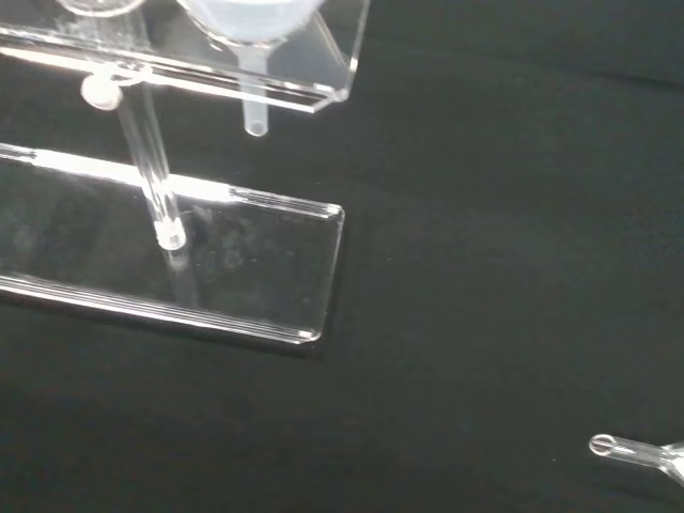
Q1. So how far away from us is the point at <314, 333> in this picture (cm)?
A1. 38.3

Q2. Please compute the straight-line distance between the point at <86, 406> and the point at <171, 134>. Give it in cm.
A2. 19.6

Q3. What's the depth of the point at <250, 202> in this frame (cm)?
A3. 42.8

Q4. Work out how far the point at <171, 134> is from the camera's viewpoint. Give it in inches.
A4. 17.9

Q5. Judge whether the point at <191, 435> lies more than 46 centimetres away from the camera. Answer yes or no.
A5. no

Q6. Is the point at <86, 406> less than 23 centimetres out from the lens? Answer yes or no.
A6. no

